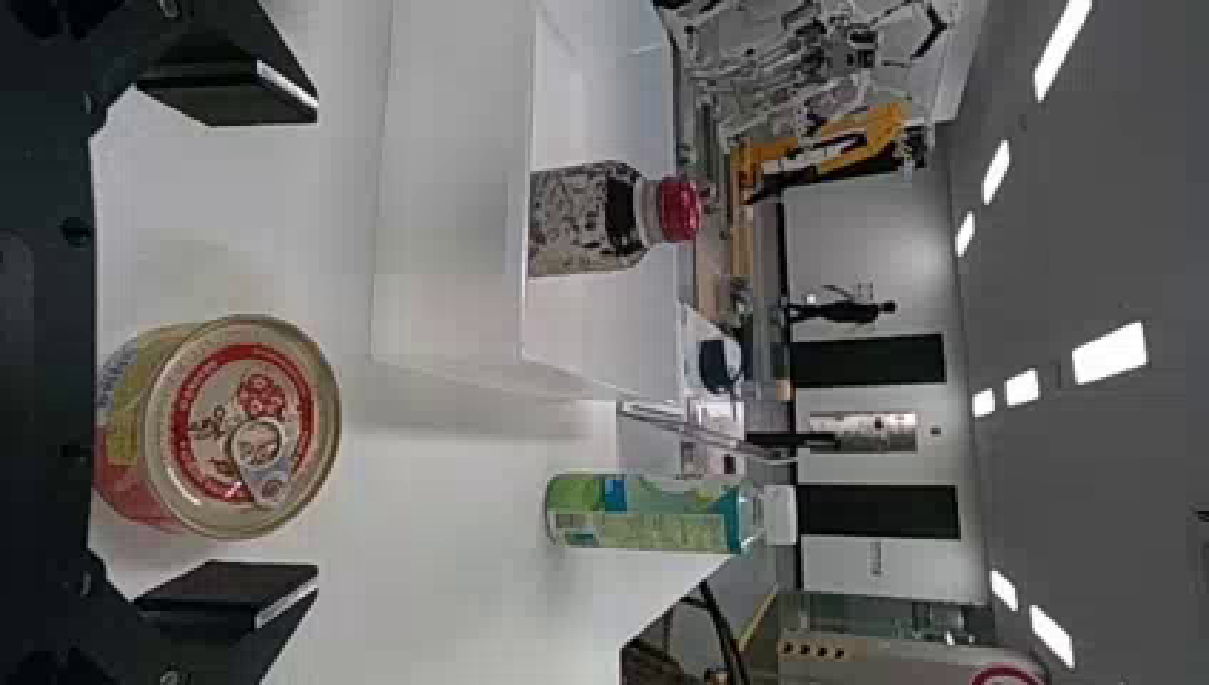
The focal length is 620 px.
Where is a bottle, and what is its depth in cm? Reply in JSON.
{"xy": [605, 212], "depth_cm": 35.2}
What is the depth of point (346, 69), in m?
0.304
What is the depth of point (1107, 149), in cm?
386.4
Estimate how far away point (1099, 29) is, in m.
3.933
